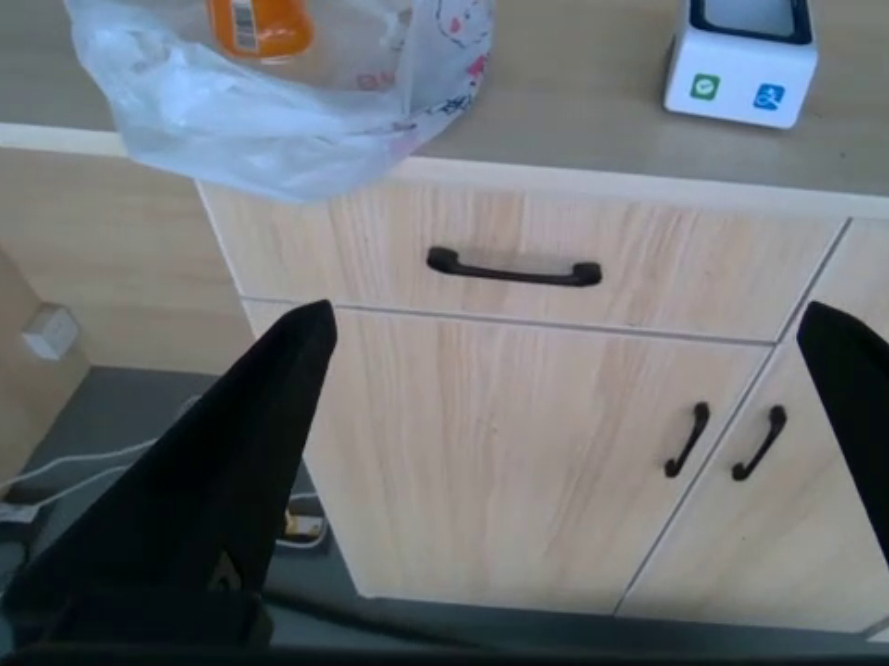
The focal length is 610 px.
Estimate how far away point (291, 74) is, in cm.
41.2
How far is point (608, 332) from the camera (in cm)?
49.5
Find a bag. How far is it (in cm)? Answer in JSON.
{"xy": [295, 128], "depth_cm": 33.2}
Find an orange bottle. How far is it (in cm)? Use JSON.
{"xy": [262, 28], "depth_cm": 41.6}
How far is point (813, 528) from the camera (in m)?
0.739
